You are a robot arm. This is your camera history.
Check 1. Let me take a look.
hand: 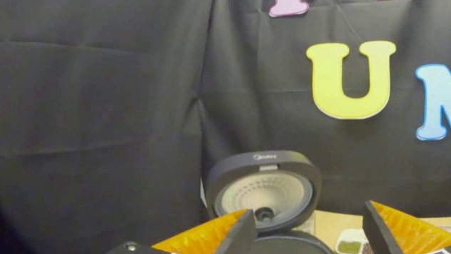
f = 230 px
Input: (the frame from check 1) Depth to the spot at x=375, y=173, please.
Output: 0.734 meters
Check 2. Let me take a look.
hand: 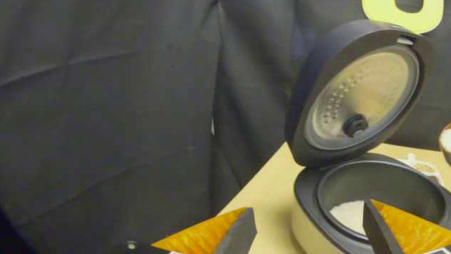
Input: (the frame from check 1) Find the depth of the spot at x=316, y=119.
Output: 0.852 meters
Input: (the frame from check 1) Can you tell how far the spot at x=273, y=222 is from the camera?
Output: 0.503 meters
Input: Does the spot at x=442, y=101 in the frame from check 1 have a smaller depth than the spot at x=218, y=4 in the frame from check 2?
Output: Yes
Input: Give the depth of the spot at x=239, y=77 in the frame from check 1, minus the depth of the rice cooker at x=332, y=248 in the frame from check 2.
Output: 0.782 meters
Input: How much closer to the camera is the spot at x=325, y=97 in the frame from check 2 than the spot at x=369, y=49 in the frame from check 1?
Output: 0.398 meters
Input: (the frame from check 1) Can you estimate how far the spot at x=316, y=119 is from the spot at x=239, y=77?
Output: 0.407 meters
